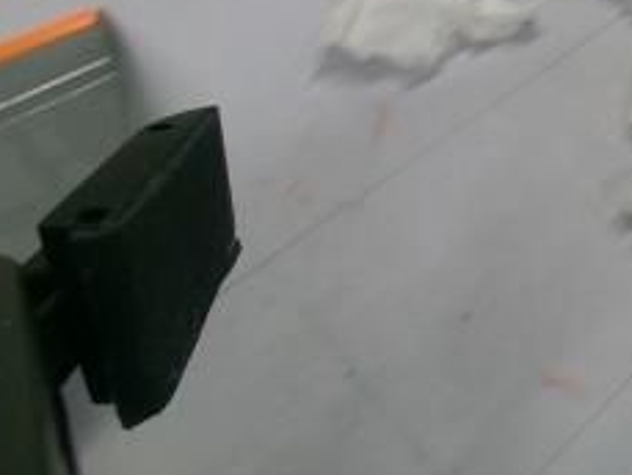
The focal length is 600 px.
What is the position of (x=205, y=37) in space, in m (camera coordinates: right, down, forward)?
(-0.041, -0.076, 0.234)

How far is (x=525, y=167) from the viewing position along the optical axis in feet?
0.613

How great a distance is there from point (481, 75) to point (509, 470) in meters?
0.132

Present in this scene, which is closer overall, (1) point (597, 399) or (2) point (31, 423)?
(2) point (31, 423)

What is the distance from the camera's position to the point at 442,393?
0.158m

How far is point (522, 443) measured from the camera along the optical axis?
0.148 m

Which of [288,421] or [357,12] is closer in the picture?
[288,421]

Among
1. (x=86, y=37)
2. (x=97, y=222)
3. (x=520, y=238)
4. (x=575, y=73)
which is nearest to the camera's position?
(x=97, y=222)

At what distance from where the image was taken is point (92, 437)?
167 millimetres

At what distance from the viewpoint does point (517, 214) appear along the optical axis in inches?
7.06

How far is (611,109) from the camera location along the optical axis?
192mm

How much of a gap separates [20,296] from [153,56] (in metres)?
0.176

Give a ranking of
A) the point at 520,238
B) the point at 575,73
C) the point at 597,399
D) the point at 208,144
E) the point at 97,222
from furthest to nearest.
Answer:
the point at 575,73, the point at 520,238, the point at 597,399, the point at 208,144, the point at 97,222

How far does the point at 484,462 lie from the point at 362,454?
3.1 centimetres

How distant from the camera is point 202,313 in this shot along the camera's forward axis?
97 millimetres

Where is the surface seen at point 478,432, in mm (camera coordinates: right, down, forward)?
(42, 50, 152)

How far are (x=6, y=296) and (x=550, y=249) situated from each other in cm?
14.3

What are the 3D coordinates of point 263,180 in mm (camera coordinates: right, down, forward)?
(-16, -18, 199)

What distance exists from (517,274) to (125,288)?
123 millimetres

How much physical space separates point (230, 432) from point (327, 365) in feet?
0.096

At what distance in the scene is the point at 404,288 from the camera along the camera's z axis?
0.569 feet

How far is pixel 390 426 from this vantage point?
15.6 cm

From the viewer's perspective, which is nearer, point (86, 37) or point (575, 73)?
point (575, 73)
